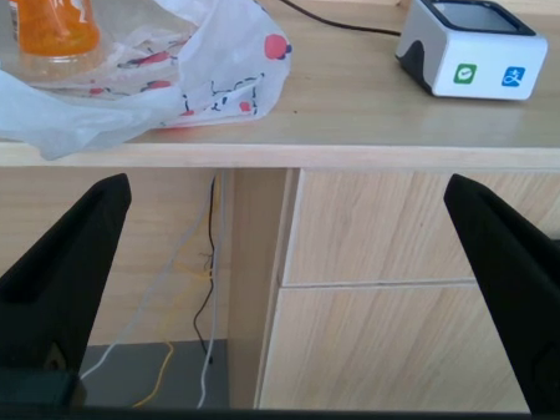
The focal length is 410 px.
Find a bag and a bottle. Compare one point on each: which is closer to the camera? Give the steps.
Bag: at (193, 71), depth ≈ 27.3 cm
Bottle: at (57, 34), depth ≈ 33.0 cm
Comparison: 27.3 < 33.0
Answer: bag
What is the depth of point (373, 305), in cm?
42.5
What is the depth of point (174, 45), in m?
0.38
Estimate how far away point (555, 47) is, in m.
0.49
